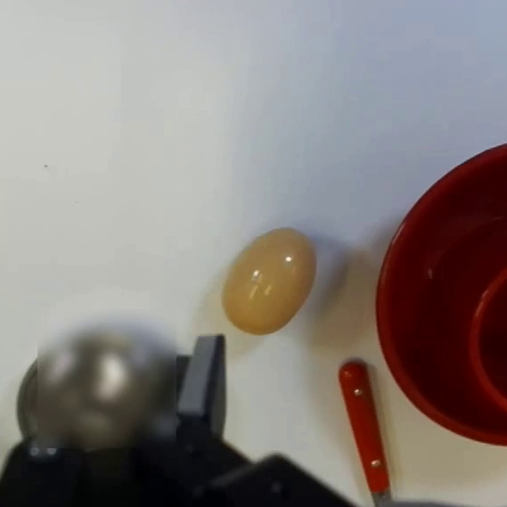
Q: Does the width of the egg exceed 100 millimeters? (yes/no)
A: no
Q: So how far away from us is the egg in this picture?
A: around 346 millimeters
